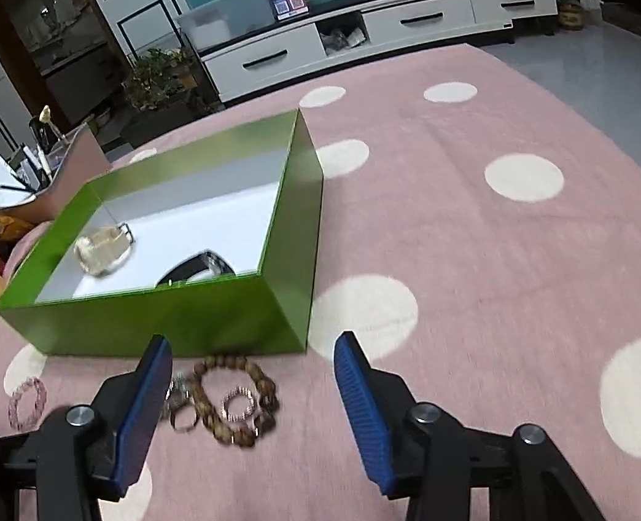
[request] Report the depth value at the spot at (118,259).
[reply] Around 14.3 inches.
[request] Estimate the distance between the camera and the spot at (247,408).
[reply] Around 8.3 inches.
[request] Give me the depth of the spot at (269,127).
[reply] Around 13.1 inches.
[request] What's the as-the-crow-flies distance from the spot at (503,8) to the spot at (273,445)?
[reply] Around 86.2 inches.
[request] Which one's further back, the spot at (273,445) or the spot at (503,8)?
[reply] The spot at (503,8).
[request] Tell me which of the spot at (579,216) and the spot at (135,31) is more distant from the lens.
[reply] The spot at (135,31).
